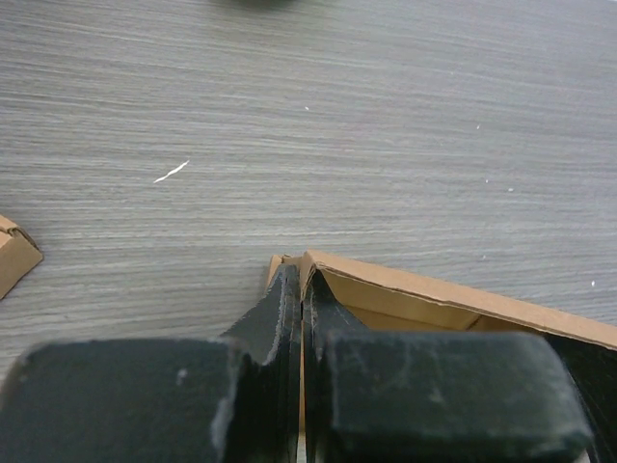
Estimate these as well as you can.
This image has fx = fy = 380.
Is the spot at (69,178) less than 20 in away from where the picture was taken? Yes.
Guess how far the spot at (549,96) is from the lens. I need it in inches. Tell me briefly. The distance from the camera to the spot at (549,96) is 14.9 in.
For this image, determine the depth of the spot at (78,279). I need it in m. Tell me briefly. Along the camera's viewing axis, the spot at (78,279) is 0.190 m out.
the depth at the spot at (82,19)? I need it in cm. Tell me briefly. Along the camera's viewing axis, the spot at (82,19) is 26.7 cm out.
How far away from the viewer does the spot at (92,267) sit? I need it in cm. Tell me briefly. The spot at (92,267) has a depth from the camera of 19.4 cm.
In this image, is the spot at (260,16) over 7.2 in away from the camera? Yes.
